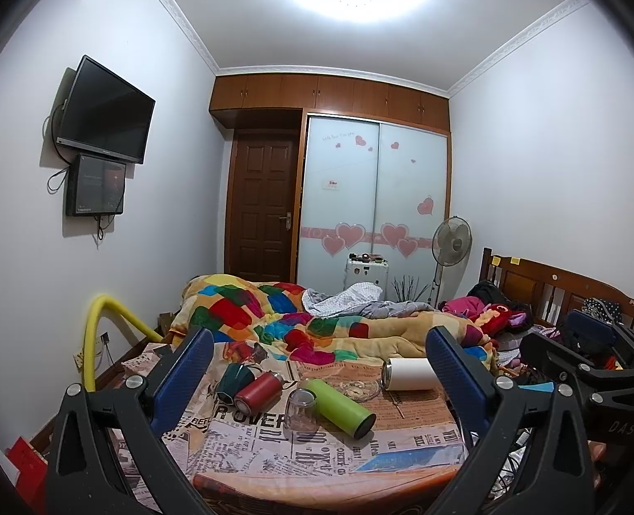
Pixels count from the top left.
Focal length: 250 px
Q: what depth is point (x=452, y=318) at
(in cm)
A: 91.0 centimeters
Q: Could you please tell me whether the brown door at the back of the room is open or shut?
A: The brown door is shut.
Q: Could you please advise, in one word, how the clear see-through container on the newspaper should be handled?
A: Gently
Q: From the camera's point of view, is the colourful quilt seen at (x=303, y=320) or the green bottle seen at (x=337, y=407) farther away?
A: the colourful quilt
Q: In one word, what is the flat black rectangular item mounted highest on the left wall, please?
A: Television
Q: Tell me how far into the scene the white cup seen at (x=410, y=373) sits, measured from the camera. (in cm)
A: 52.3 centimeters
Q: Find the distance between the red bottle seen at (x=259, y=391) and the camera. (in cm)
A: 47.3 centimeters
